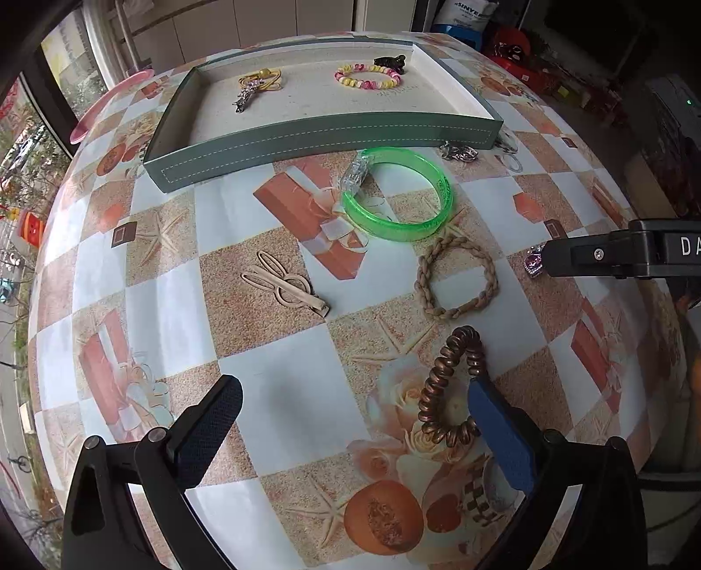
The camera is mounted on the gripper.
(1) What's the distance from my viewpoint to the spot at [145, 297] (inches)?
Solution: 5.4 inches
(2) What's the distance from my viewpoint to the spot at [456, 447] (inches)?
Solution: 4.8 inches
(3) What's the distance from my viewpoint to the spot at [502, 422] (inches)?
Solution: 2.9 inches
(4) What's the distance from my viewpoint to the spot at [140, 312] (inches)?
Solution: 5.2 inches
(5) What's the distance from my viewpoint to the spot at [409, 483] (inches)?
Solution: 4.6 inches
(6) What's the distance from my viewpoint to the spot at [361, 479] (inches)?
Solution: 4.6 inches
